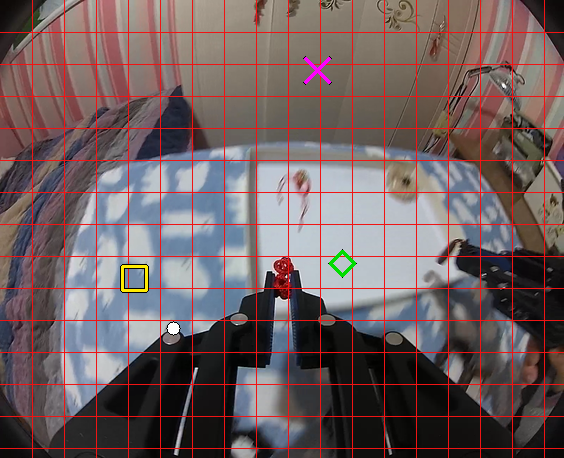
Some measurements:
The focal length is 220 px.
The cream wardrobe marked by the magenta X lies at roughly 32.5 inches from the camera.
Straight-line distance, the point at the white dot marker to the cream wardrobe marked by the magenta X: 42.6 inches.
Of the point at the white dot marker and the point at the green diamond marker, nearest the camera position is the point at the white dot marker.
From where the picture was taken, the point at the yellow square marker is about 8.8 inches away.
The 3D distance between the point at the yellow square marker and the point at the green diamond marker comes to 10.5 inches.
